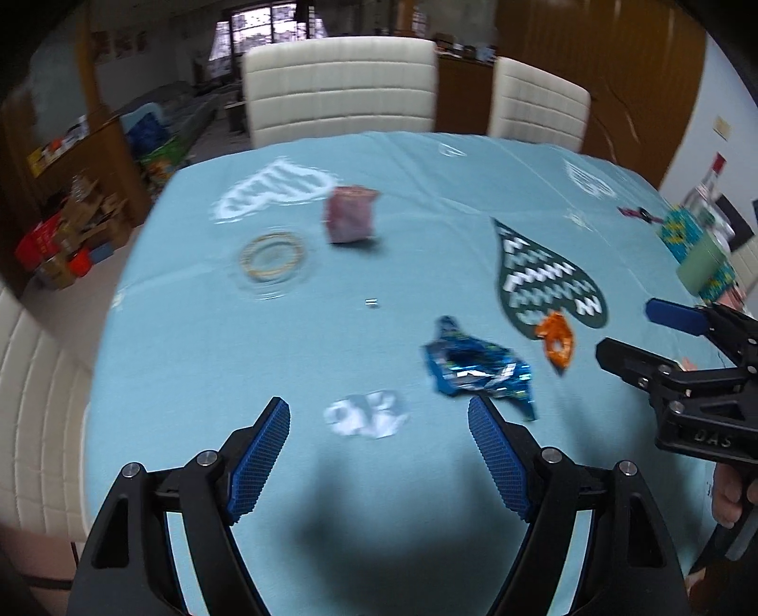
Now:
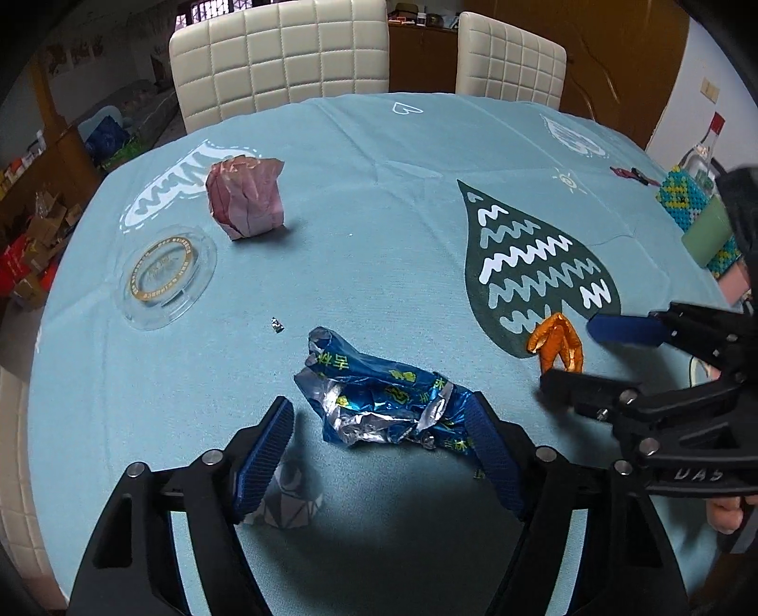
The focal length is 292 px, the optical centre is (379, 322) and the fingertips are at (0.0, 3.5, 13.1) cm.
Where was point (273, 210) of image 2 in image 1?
[367, 226]
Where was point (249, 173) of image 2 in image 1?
[363, 198]
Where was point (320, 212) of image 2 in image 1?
[396, 232]
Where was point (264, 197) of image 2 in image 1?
[365, 216]
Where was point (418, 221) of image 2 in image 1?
[465, 245]
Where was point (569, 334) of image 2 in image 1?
[565, 328]
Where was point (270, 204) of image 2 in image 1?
[366, 221]
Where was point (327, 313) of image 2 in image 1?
[409, 301]
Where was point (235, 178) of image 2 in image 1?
[351, 200]
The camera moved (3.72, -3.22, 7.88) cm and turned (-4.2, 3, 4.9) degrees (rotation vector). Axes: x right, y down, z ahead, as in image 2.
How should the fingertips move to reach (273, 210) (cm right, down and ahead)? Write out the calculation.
Match in image 1: (367, 226)
Lens distortion: too large to triangulate
Estimated depth ≈ 16.5 cm
Right of the camera ≈ -6.6 cm
Down from the camera ≈ -7.0 cm
Offset = (right, down, depth) - fingertips = (-6.6, -7.0, 16.5) - (0.0, 3.5, 13.1) = (-6.6, -10.5, 3.4) cm
If I closed now, would that point be between the fingertips? no
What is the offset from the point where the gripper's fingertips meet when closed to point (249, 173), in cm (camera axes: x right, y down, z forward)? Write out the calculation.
Match in image 1: (363, 198)
Lens distortion: too large to triangulate
Estimated depth ≈ 13.1 cm
Right of the camera ≈ -7.0 cm
Down from the camera ≈ -8.0 cm
Offset = (right, down, depth) - fingertips = (-7.0, -8.0, 13.1) - (0.0, 3.5, 13.1) = (-7.0, -11.5, 0.0) cm
If I closed now, would that point be between the fingertips? no
